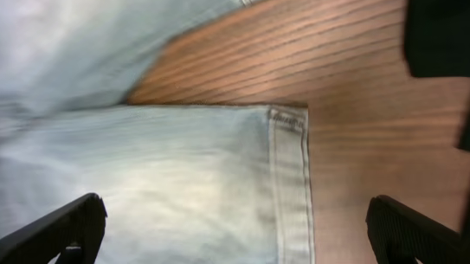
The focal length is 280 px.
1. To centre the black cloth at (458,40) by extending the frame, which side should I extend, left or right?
right
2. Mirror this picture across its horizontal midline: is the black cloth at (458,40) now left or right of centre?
right
